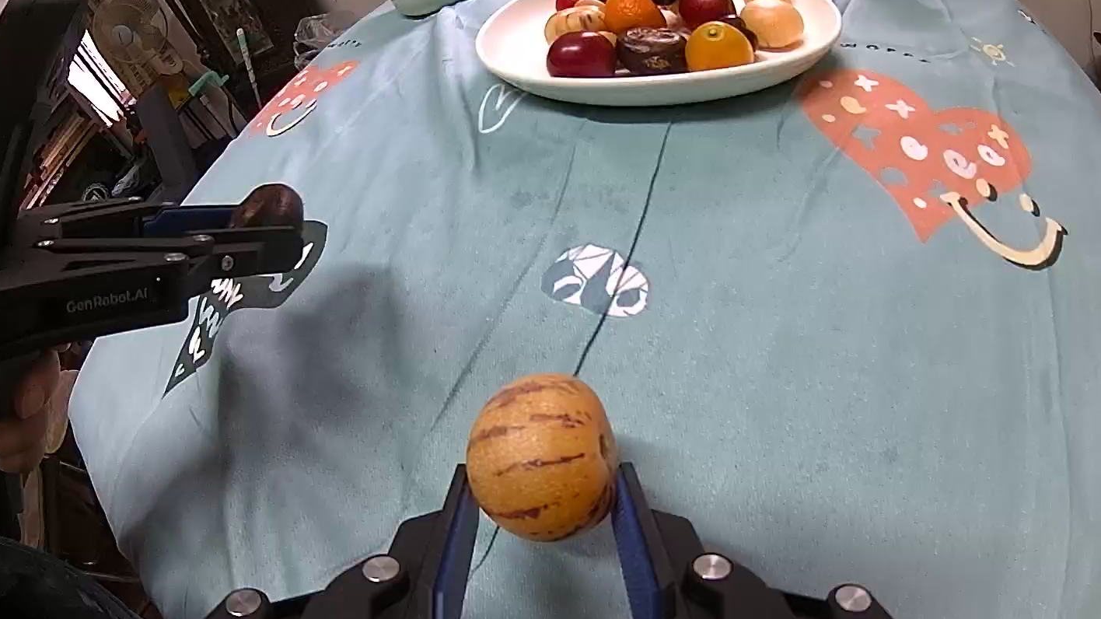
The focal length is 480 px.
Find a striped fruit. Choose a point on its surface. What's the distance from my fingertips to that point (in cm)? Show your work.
Where the fingertips would meet: pixel (552, 488), depth ≈ 12.9 cm
Striped fruit: pixel (541, 465), depth ≈ 9.6 cm
Ahead = object depth - fingertip depth = 9.6 - 12.9 = -3.3 cm
Right of the fingertips ≈ -0.2 cm
Down from the fingertips ≈ -1.4 cm
Straight-line distance = √(ahead² + right² + down²) = √((-3.3)² + (-0.2)² + (-1.4)²) = 3.6 cm
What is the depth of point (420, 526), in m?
0.092
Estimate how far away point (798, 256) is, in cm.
17.0
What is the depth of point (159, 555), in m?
0.180
